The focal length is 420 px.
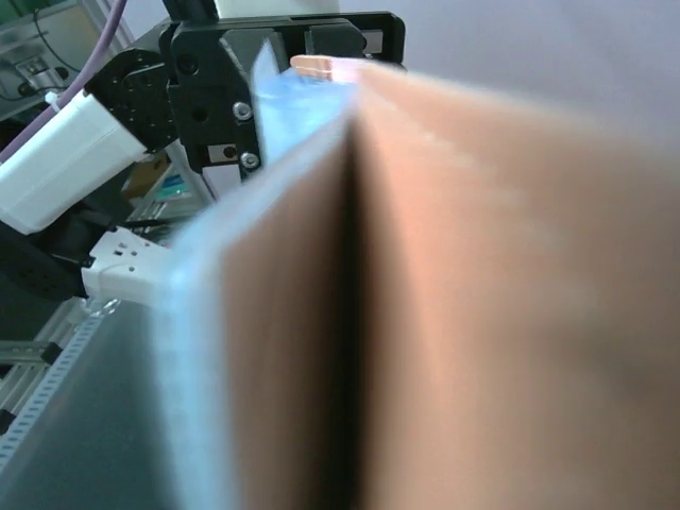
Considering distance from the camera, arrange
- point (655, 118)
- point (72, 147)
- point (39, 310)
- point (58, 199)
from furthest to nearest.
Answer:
point (39, 310), point (655, 118), point (58, 199), point (72, 147)

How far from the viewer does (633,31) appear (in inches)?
18.87

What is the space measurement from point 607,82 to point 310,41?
1.729 ft

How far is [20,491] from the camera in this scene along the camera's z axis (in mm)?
524

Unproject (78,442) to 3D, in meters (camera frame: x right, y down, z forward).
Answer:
(-0.348, 0.256, 0.555)

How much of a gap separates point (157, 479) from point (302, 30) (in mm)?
523

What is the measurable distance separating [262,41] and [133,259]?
33.4 cm

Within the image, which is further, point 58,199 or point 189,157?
point 58,199

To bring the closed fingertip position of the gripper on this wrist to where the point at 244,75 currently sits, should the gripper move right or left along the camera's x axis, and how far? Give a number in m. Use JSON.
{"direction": "left", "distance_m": 0.031}

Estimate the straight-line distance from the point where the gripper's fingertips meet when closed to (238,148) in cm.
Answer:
11.7

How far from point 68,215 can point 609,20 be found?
624 mm

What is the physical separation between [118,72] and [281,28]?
156mm

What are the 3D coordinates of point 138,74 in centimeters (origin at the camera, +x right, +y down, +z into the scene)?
(-12.2, -10.9, 25.4)

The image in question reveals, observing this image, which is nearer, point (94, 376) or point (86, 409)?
point (86, 409)

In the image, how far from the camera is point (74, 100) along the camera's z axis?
0.28 m

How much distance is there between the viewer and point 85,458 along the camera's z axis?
21.05 inches

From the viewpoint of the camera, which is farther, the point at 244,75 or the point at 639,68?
the point at 639,68

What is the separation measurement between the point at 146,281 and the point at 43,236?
98 millimetres

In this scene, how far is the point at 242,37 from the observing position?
14.8cm

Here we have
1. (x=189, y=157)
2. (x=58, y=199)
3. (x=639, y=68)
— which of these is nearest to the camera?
(x=189, y=157)

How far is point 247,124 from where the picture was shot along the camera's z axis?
0.544 ft

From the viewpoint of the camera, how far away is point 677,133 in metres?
0.55

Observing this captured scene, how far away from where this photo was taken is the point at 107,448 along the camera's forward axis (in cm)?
53.6

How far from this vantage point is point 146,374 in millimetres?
609

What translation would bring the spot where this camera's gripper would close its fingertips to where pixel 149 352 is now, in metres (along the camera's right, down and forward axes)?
(-0.289, 0.120, 0.543)

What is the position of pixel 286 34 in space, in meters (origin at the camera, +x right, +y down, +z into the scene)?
(-0.019, -0.081, 0.156)

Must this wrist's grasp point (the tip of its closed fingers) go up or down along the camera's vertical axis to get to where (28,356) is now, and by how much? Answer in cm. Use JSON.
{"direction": "down", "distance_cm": 13.8}
